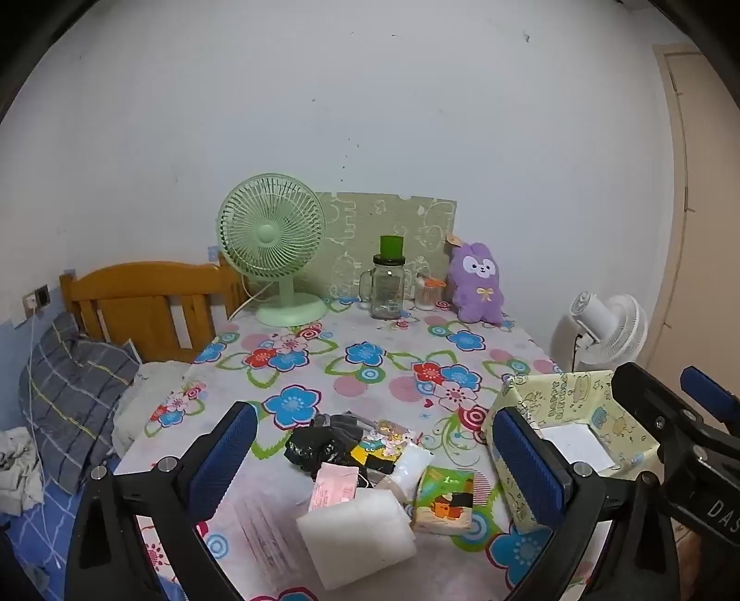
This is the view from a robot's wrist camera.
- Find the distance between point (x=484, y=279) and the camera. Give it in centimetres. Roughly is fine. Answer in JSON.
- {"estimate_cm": 65}
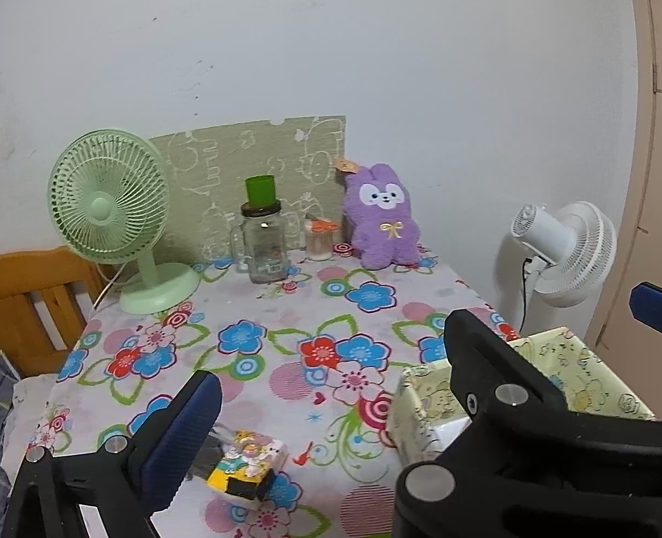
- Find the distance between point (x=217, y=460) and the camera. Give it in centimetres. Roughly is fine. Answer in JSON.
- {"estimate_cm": 26}
